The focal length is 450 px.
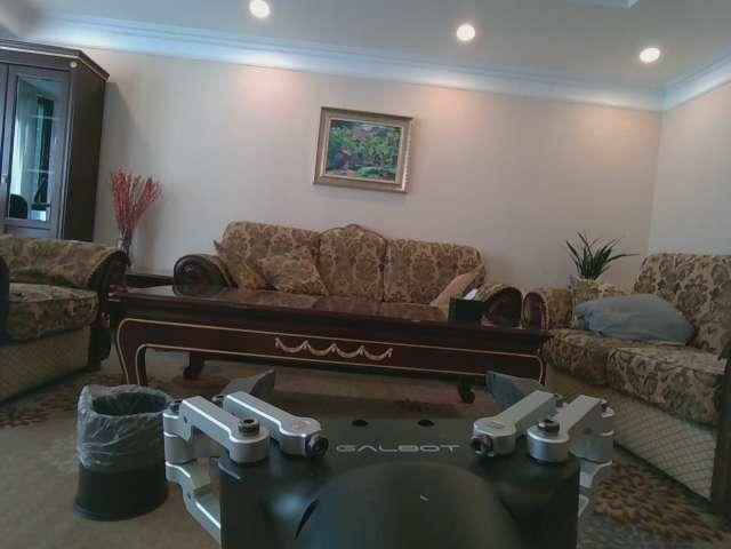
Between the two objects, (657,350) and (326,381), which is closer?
(657,350)

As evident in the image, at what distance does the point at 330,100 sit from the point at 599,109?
2.363m

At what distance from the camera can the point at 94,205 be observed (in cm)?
370.1

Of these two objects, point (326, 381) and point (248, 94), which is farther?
point (248, 94)

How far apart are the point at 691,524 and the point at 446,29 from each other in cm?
331.7

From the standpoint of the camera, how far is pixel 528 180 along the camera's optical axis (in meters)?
3.903

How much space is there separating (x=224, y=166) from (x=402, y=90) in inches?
65.05

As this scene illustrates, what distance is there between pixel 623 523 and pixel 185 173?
12.125 feet

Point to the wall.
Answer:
(363,150)

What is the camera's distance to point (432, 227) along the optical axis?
3874 millimetres

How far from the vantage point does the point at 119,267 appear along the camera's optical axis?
8.178 ft

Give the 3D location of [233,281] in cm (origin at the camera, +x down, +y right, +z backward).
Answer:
(3.8, -84.7, -299.7)

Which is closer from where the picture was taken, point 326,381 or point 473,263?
point 326,381

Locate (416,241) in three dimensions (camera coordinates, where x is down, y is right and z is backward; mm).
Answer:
(-277, 452, -3607)

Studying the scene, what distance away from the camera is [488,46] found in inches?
139.15

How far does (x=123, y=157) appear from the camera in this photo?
3.741m

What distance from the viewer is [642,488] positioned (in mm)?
1581

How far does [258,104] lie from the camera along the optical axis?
3.781 metres
